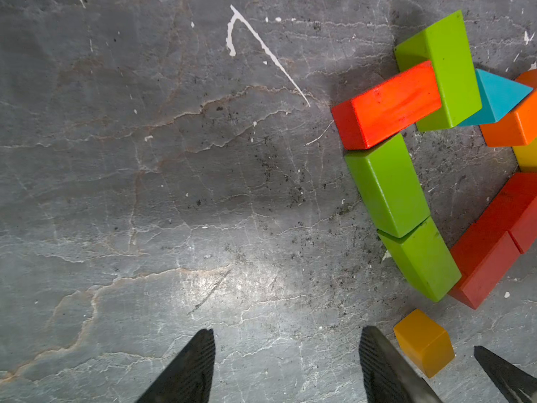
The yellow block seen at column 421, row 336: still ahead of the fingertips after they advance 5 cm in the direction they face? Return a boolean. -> True
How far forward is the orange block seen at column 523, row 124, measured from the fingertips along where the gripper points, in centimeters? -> 12 cm.
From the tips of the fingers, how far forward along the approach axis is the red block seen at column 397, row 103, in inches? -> 4 in.
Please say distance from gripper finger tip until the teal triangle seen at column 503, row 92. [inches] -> 8 in.
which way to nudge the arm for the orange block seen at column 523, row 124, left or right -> Right.
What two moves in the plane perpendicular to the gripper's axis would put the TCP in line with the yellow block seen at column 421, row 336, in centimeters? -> 11 cm to the right and 9 cm down.
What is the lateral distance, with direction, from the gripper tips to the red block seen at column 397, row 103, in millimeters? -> 67 mm to the right.
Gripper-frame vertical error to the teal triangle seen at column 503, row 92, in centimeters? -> 8 cm up.
